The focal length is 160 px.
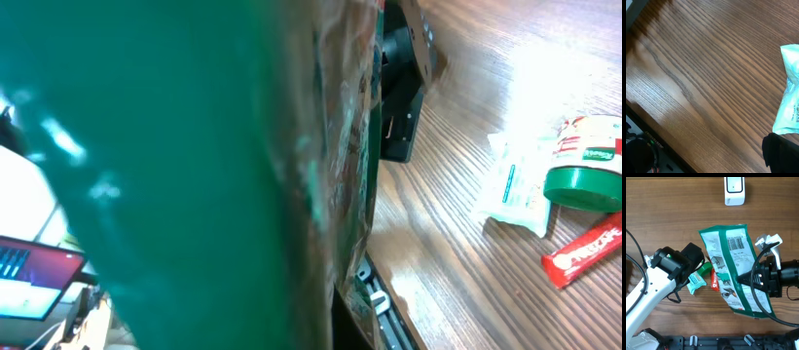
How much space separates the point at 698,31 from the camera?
0.838ft

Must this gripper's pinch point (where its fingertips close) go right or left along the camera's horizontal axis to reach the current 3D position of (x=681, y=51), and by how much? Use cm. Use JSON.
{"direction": "left", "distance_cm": 4.0}

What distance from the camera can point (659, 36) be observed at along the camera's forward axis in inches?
10.63

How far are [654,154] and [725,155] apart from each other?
124 millimetres

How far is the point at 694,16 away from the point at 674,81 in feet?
0.38

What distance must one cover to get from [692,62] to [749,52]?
3.61 inches

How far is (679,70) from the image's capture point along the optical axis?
0.890 ft

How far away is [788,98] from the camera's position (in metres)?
0.22

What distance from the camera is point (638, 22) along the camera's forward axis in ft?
0.90

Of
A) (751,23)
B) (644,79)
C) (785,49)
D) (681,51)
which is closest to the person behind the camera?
(785,49)

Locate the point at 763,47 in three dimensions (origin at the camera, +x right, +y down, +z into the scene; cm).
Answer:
(7.3, -5.8, 24.0)

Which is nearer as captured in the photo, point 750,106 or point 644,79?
point 750,106

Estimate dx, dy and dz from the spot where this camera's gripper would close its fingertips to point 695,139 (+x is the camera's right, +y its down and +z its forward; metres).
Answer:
(-0.018, 0.065, 0.191)

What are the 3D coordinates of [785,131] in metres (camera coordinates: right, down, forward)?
(0.097, 0.060, 0.223)

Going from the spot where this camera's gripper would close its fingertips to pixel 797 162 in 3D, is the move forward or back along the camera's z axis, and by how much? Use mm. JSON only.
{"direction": "back", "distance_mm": 19}

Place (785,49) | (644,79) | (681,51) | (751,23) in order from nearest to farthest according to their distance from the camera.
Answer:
(785,49) → (751,23) → (681,51) → (644,79)

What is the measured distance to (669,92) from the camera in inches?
11.09

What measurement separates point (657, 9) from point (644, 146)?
24.2cm

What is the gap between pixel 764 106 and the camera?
252 millimetres

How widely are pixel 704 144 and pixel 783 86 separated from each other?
162 millimetres

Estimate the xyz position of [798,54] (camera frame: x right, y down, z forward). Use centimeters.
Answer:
(10.2, -3.9, 20.2)

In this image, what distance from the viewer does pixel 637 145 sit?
0.870 feet

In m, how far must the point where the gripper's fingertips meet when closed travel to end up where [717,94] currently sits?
0.17

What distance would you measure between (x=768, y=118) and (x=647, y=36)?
0.25 meters

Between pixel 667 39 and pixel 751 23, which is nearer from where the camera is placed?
pixel 751 23

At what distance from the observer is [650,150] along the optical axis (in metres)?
0.26

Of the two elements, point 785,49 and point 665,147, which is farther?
point 665,147
